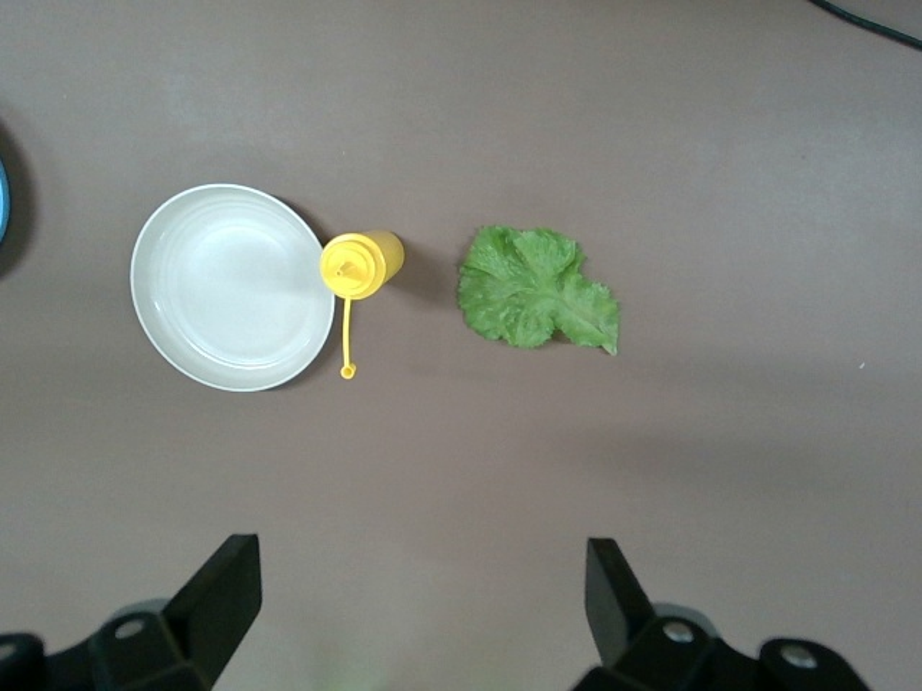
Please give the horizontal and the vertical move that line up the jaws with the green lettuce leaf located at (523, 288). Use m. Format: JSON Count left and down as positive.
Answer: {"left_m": -0.070, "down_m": -0.073}
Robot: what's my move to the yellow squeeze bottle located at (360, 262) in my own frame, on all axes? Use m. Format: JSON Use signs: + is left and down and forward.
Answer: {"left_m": 0.059, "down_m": -0.092, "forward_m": 0.236}
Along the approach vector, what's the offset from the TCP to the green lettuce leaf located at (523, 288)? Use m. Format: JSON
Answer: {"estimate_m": 0.371}
